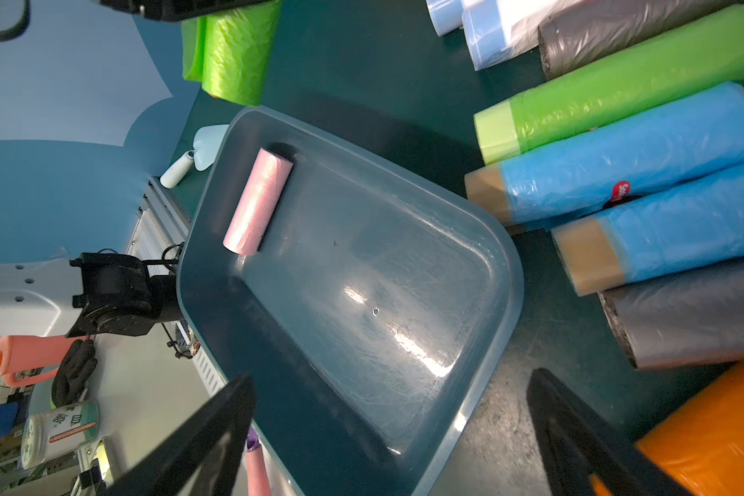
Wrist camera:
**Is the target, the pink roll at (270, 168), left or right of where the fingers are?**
left

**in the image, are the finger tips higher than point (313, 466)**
yes

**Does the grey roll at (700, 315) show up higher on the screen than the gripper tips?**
yes

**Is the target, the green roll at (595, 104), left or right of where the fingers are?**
right

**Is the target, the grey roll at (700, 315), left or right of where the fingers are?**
right

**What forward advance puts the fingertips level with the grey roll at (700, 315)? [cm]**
5 cm

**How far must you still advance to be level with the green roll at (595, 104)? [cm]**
14 cm

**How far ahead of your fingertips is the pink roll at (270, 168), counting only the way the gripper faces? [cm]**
27 cm

